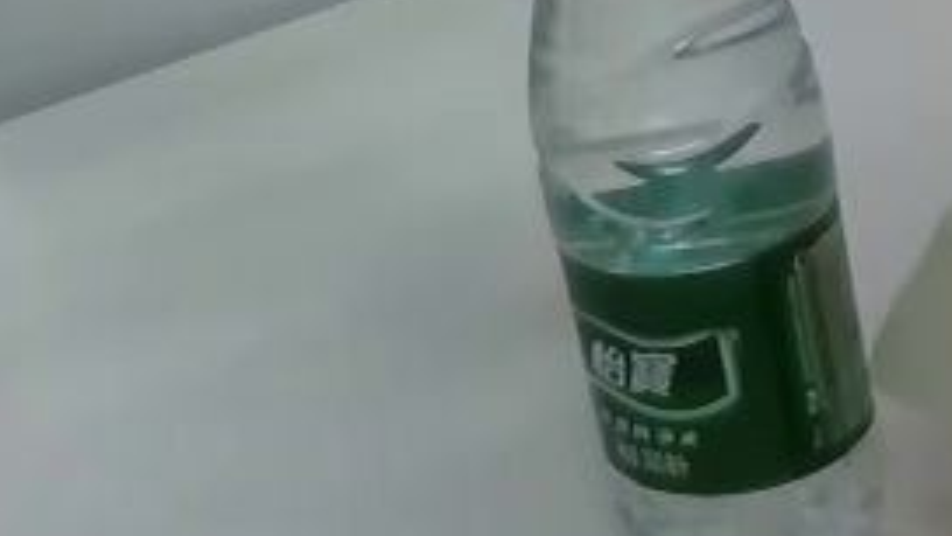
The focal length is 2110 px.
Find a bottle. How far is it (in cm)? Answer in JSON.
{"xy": [673, 85], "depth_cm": 41.6}
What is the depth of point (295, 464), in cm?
57.4
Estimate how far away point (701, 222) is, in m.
0.420
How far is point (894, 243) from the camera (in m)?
0.602
